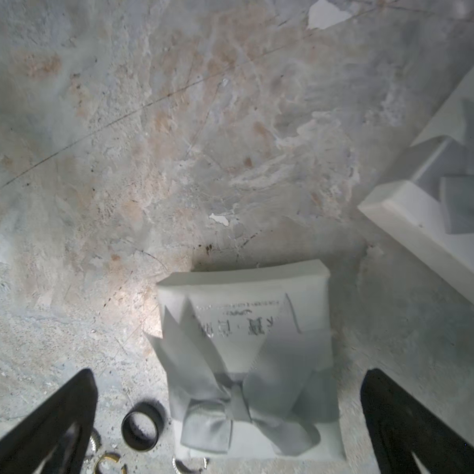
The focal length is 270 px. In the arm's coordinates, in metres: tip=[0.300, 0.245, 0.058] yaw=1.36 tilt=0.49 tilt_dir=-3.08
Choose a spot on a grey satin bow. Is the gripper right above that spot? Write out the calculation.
Grey satin bow: at (257, 400)
Spot straight below the gripper: (230, 362)
Gap right in the picture ~ 0.012 m
Gap up in the picture ~ -0.013 m
Picture right, in the arm's axes = (cos(yaw), sin(yaw)) = (cos(1.36), sin(1.36)) = (0.209, 0.978)
Picture up, in the arm's axes = (-sin(yaw), cos(yaw)) = (-0.978, 0.209)
Move = gap right * picture right + gap up * picture up = 0.012 * (0.209, 0.978) + (-0.013) * (-0.978, 0.209) = (0.015, 0.009) m
New position = tip + move = (0.300, 0.245) + (0.015, 0.009) = (0.315, 0.254) m
Distance to move = sqrt(0.015**2 + 0.009**2) = 0.017 m
Lined up (within 0.02 m)? 0.017 < 0.02, so yes
